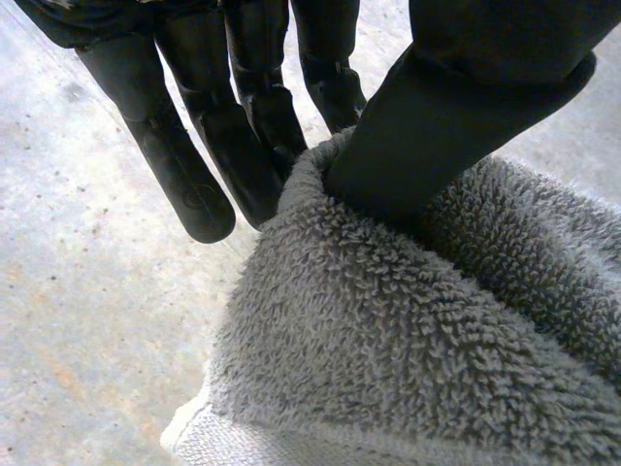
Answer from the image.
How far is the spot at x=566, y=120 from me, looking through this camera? Roughly 39.4 in from the viewpoint.
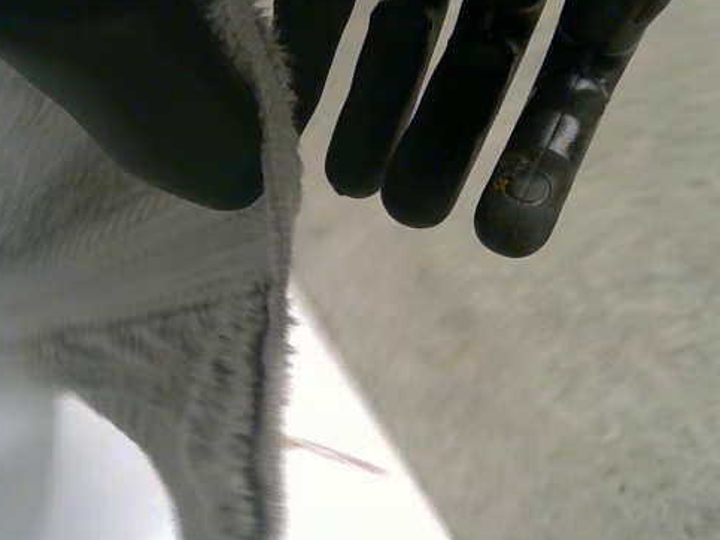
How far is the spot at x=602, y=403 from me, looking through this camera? Roughly 25.9 in from the viewpoint.
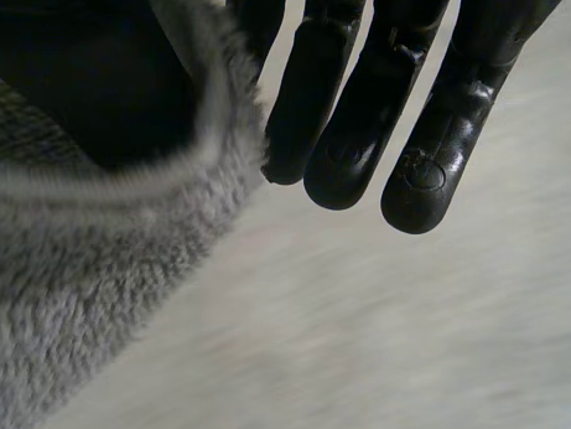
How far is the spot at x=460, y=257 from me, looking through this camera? Roughly 26.5 in from the viewpoint.
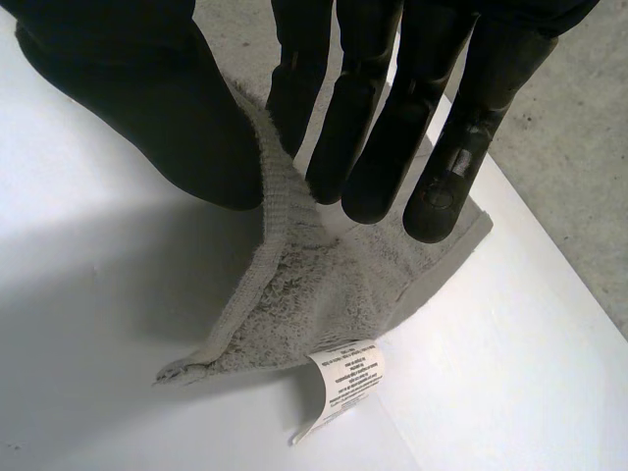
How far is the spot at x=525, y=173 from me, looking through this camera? Roughly 24.3 in from the viewpoint.
